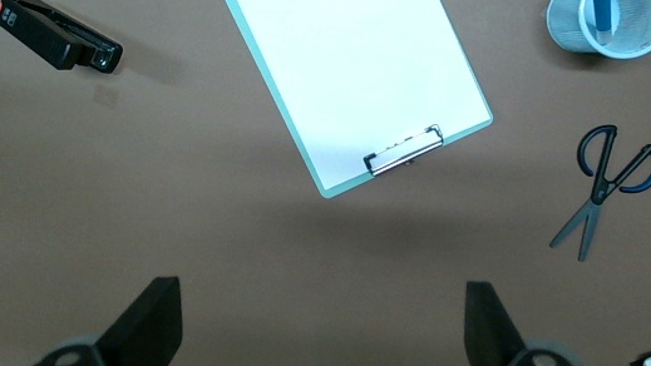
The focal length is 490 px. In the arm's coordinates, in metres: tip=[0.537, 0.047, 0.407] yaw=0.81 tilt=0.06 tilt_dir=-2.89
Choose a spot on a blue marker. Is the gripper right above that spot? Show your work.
Blue marker: pixel (601, 6)
Spot straight below the gripper: (364, 138)
Offset right in the picture ≈ 0.234 m
Offset up in the picture ≈ 0.137 m
Picture right, in the arm's axes = (cos(yaw), sin(yaw)) = (cos(0.81), sin(0.81)) = (0.689, 0.724)
Picture up, in the arm's axes = (-sin(yaw), cos(yaw)) = (-0.724, 0.689)
Move = offset right × picture right + offset up × picture up = 0.234 × (0.689, 0.724) + 0.137 × (-0.724, 0.689) = (0.062, 0.264) m
Goal = tip + move = (0.537, 0.047) + (0.062, 0.264) = (0.599, 0.311) m
Length of the move = √(0.062² + 0.264²) = 0.271 m
Lined up (within 0.02 m)? 0.271 ≥ 0.02, so no
